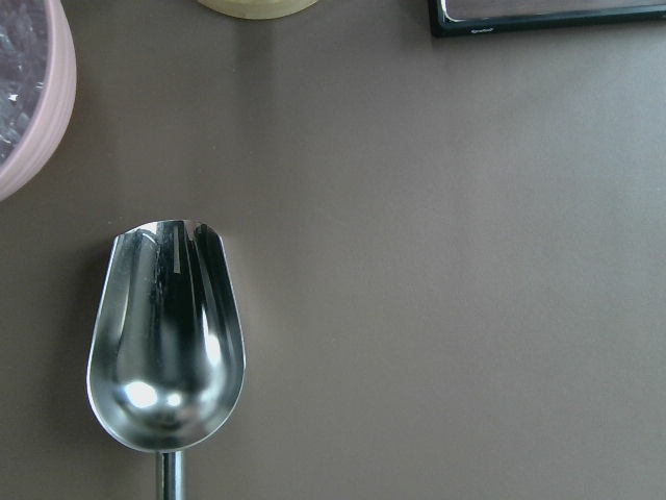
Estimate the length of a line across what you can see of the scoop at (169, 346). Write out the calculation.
Actual span ≈ 14.9 cm
Opposite edges: (151, 451), (192, 222)
Apparent span = √((192 − 151)² + (451 − 222)²) = 233 px
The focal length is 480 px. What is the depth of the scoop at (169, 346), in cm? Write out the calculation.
Depth = focal length × actual span ÷ apparent span = 480 × 14.9 ÷ 233 = 30.7 cm
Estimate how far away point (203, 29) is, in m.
0.336
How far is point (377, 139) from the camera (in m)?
0.346
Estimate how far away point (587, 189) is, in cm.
35.7
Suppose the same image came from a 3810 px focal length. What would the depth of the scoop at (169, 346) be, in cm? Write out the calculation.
Depth = focal length × actual span ÷ apparent span = 3810 × 14.9 ÷ 233 = 243.6 cm
